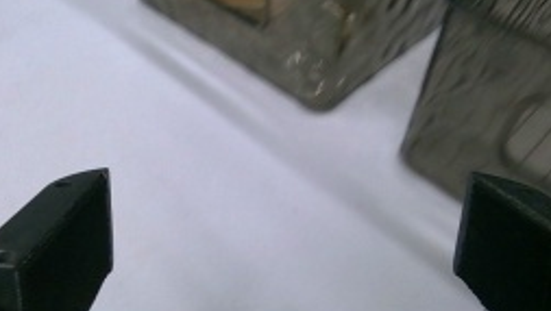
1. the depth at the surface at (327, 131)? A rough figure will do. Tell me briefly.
8 inches, roughly.
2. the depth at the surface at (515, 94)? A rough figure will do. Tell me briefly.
6 inches, roughly.
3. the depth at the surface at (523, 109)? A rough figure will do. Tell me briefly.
6 inches, roughly.
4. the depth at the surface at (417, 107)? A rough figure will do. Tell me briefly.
7 inches, roughly.
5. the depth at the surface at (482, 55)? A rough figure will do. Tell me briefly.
6 inches, roughly.
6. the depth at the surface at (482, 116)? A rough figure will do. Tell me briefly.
6 inches, roughly.
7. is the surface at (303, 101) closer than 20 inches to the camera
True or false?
true
